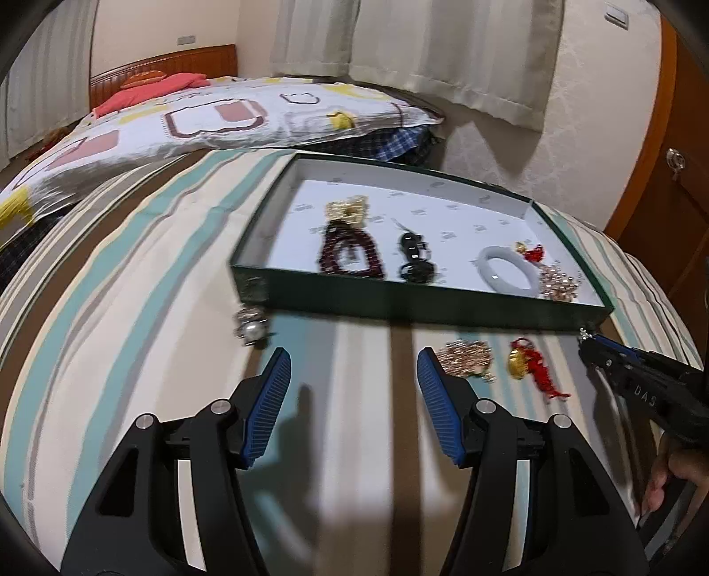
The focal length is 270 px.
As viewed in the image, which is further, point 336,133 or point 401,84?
point 401,84

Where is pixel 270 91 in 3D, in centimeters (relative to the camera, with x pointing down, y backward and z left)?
(-63.9, -69.7, 27.7)

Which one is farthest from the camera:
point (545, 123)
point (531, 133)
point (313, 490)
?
point (531, 133)

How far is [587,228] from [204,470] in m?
0.670

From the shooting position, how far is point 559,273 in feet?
0.720

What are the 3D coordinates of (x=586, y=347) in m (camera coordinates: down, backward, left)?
(0.052, -0.166, -0.197)

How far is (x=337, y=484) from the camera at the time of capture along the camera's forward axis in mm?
102

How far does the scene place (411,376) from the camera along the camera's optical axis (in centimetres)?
15.0

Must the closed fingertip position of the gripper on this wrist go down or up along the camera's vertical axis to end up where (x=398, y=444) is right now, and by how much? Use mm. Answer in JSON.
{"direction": "down", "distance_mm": 45}

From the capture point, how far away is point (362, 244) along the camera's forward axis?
0.223 meters

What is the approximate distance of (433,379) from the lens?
0.318 feet

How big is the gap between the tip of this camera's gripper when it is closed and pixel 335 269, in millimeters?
80

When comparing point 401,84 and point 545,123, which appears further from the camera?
point 401,84

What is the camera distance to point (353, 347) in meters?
0.159

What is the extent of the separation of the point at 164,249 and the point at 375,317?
0.188 m

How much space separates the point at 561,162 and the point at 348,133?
0.686 meters

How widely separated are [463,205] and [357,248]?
0.612ft

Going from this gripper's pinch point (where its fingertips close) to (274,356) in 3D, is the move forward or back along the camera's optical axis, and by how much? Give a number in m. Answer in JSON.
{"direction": "back", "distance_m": 0.026}

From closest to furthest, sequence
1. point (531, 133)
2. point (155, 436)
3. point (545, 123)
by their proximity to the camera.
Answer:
point (155, 436)
point (545, 123)
point (531, 133)

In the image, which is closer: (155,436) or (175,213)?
(155,436)

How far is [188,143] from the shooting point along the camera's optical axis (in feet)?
1.360

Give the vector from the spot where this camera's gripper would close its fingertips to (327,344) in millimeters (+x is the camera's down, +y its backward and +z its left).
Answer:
(-1, -28, 16)

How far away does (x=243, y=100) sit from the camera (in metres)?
0.581

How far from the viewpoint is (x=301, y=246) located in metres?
0.219

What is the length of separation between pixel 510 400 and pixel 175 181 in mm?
431

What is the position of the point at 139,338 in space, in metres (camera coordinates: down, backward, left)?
(0.034, -0.135, 0.141)

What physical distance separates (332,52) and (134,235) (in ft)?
4.165
